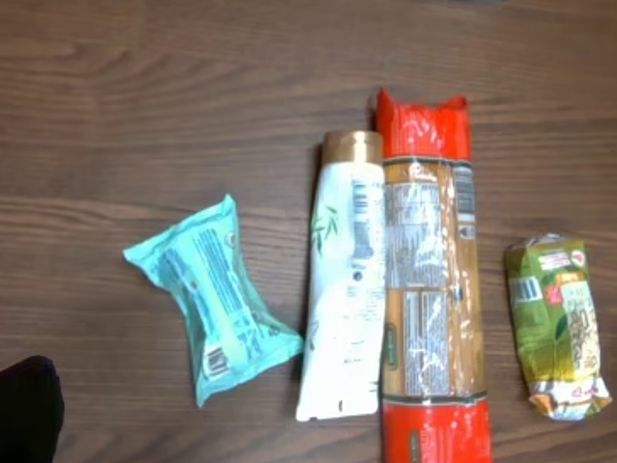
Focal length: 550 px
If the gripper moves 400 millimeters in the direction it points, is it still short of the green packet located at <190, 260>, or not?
No.
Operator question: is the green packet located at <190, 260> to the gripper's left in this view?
Yes.
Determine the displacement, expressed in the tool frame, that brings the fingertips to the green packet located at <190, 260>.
10 centimeters to the left / 14 centimeters down / 25 centimeters forward.
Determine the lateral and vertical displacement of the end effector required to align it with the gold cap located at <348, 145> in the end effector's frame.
1 centimeter to the right / 8 centimeters down.
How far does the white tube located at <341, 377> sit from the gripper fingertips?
31 centimeters.
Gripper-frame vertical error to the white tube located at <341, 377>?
22 centimeters down.
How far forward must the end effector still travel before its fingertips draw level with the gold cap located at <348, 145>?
32 centimeters.
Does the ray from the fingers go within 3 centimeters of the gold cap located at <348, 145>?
No.
